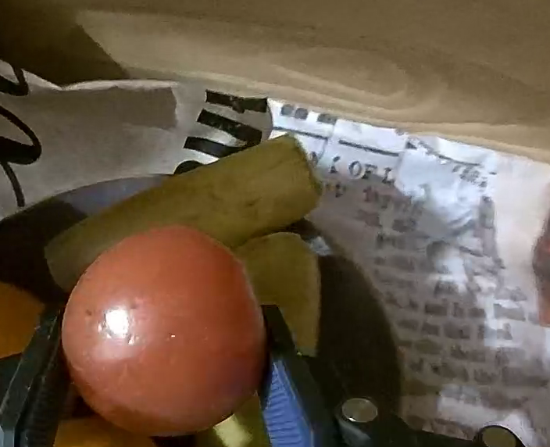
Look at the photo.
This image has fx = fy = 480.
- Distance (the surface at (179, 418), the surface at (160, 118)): 16 centimetres
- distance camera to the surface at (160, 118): 22 centimetres
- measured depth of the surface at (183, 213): 17 centimetres
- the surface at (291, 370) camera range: 9 centimetres
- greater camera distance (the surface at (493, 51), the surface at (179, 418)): the surface at (493, 51)
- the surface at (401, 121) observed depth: 24 centimetres
